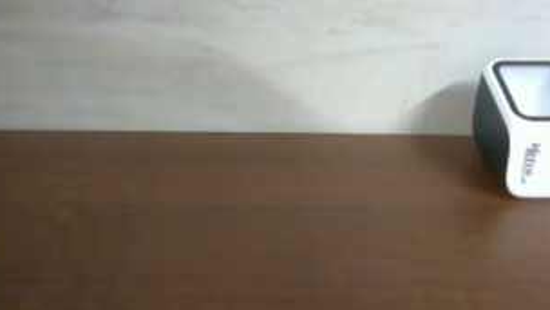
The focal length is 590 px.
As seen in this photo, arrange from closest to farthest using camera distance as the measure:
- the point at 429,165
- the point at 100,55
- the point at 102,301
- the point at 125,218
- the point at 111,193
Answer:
the point at 102,301 < the point at 125,218 < the point at 111,193 < the point at 429,165 < the point at 100,55

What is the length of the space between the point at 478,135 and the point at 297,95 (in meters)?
0.19

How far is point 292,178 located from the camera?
540 millimetres

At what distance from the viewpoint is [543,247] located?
44.3 centimetres

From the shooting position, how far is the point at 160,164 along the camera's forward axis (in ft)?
1.84

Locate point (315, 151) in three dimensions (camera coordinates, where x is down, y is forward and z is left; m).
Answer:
(-0.003, 0.591, -0.040)

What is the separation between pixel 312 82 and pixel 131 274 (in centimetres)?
29.9

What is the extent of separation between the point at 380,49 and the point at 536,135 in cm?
18.0

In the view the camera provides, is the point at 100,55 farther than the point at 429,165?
Yes

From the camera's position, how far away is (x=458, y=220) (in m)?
0.48

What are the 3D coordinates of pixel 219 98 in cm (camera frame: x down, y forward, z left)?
(-5.7, 62.3, 5.8)

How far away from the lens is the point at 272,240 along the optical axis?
17.48 inches

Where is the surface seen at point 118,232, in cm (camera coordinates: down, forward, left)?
(6.1, 45.1, 12.1)

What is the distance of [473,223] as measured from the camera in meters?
0.47

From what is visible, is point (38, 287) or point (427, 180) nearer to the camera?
point (38, 287)

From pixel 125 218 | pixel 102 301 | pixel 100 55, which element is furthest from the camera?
pixel 100 55

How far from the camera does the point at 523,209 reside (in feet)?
1.62

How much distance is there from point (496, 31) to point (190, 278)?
0.40 m

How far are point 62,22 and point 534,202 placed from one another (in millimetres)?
474

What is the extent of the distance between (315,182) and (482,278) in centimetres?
17.8

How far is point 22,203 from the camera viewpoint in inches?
19.26

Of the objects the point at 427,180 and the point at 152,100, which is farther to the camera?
the point at 152,100

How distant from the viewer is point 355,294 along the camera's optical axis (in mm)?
385
